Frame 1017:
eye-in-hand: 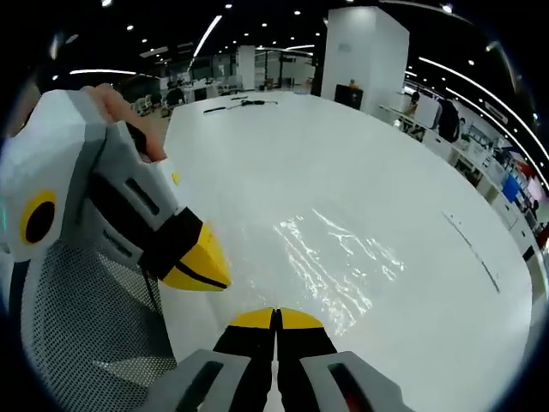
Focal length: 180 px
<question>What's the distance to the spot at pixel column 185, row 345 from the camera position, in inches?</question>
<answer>Around 5.5 inches</answer>
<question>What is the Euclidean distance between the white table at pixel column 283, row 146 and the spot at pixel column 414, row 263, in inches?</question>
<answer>Around 16.0 inches</answer>
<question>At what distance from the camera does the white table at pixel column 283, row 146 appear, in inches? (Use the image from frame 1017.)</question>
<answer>Around 17.9 inches</answer>
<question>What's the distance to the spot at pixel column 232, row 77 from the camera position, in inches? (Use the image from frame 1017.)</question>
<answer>Around 158.8 inches</answer>
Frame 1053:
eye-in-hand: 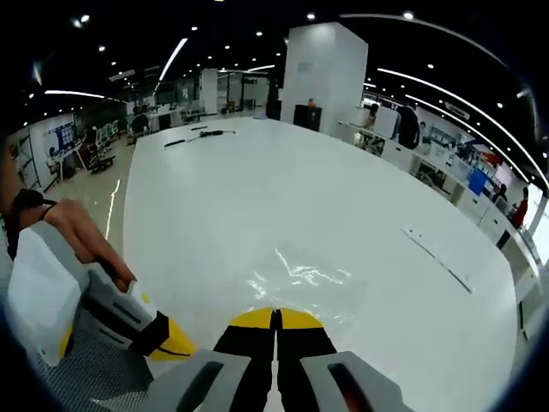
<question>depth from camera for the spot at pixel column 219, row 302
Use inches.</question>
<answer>Around 8.9 inches</answer>
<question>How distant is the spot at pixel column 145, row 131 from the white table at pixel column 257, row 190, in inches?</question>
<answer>Around 182.2 inches</answer>
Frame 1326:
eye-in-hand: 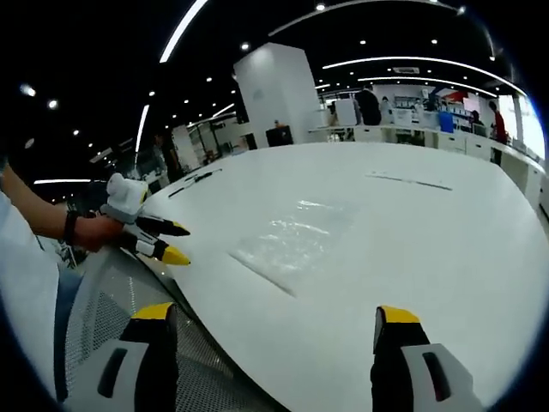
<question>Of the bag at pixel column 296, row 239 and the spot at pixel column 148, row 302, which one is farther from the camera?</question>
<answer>The bag at pixel column 296, row 239</answer>
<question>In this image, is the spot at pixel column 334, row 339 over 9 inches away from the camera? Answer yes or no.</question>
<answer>No</answer>
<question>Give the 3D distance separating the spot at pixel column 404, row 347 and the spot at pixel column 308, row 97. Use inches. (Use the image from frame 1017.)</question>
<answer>Around 61.1 inches</answer>
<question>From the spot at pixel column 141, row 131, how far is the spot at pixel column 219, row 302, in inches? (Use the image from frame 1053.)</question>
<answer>Around 189.9 inches</answer>
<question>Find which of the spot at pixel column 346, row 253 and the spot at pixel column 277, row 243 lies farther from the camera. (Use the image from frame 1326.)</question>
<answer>The spot at pixel column 277, row 243</answer>
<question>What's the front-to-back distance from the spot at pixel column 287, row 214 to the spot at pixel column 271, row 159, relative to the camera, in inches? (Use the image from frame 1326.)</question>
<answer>Around 25.1 inches</answer>
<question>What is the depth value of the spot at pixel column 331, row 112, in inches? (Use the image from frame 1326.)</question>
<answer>Around 92.2 inches</answer>
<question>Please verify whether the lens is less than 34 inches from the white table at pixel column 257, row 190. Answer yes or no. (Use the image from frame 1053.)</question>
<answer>Yes</answer>
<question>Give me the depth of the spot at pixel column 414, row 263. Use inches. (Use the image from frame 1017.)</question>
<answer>Around 8.6 inches</answer>
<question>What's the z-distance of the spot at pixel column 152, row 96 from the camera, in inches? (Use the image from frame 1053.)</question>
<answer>Around 137.2 inches</answer>
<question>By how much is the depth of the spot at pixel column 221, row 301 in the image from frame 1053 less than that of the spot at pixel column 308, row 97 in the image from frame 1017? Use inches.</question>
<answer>38.0 inches</answer>
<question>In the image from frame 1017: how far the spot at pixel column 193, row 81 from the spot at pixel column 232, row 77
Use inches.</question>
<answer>Around 45.4 inches</answer>
